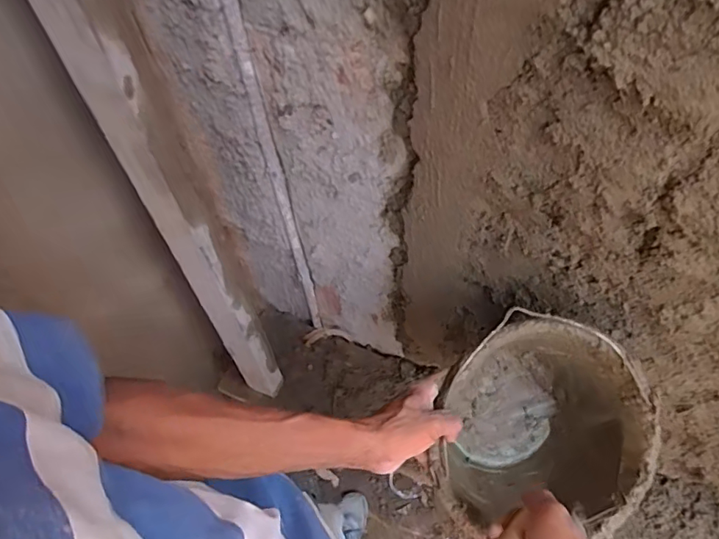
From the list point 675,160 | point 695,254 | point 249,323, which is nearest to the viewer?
point 675,160

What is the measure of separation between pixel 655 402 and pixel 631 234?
18.2 cm

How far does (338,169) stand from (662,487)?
0.79 m

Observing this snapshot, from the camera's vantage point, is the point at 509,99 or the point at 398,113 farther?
the point at 398,113

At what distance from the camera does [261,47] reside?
1.754 feet

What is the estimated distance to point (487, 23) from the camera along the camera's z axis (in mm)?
386

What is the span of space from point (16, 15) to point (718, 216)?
59.7cm

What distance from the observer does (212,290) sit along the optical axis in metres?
0.71

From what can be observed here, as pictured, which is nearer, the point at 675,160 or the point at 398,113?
the point at 675,160

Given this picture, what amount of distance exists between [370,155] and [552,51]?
241 mm

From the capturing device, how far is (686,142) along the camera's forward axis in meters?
0.39

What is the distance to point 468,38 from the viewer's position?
40.1 centimetres

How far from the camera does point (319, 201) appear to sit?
27.57 inches

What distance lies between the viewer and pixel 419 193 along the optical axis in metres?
0.57

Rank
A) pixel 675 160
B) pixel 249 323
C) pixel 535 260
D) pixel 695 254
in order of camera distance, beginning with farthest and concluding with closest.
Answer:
pixel 249 323 > pixel 535 260 > pixel 695 254 > pixel 675 160

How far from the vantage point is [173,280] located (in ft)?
2.60

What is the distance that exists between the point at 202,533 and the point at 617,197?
425 mm

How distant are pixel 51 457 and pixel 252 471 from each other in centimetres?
19.6

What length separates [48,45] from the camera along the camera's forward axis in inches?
18.80

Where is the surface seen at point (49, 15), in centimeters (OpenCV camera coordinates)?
(-22.8, -18.6, 41.9)

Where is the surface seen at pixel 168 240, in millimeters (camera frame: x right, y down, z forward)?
(-233, -32, 656)

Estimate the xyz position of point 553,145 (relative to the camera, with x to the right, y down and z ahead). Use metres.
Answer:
(0.171, -0.106, 0.449)

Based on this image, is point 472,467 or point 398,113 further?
point 472,467
